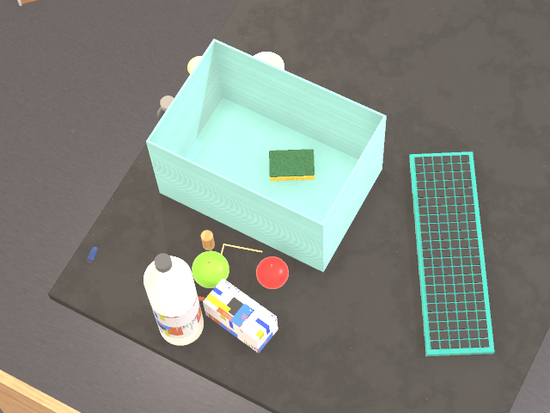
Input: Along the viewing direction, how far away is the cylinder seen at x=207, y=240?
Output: 2.52 metres
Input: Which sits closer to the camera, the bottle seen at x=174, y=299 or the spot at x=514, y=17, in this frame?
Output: the bottle seen at x=174, y=299
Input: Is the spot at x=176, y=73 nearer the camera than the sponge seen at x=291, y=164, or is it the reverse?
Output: the sponge seen at x=291, y=164
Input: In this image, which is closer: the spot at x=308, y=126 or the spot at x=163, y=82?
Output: the spot at x=308, y=126
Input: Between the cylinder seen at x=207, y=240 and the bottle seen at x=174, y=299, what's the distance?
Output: 0.28 metres
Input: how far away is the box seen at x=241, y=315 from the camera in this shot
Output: 2.42 metres
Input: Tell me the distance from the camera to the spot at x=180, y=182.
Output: 2.51 metres
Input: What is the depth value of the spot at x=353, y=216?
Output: 2.56 metres
